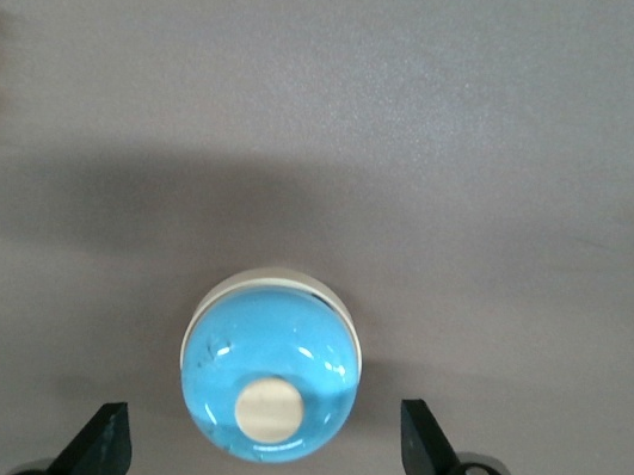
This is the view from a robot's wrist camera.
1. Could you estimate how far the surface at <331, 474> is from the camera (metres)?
0.183
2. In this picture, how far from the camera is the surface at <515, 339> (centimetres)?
17.7
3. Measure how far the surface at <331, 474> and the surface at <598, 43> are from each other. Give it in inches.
7.3
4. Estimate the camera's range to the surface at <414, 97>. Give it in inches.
6.2
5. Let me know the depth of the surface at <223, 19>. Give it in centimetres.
14.8
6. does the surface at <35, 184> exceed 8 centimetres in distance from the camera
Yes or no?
Yes
